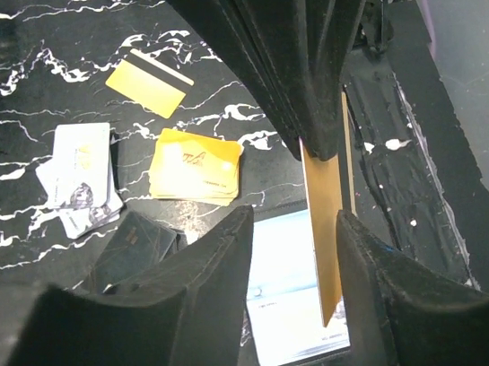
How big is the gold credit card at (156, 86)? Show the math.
True size: about 8.6 cm
Opposite edges: (118, 65), (182, 101)
Size in pixels = sqrt((182 - 118)^2 + (101 - 65)^2) = 73 px
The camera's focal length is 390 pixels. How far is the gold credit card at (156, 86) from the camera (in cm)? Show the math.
Distance = focal length * true size / size in pixels = 390 * 8.6 / 73 = 45.9 cm
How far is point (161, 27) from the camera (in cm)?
46.2
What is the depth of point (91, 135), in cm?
40.1
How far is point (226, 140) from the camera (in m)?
0.43
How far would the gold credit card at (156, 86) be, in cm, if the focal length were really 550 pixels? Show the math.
Distance = focal length * true size / size in pixels = 550 * 8.6 / 73 = 64.8 cm
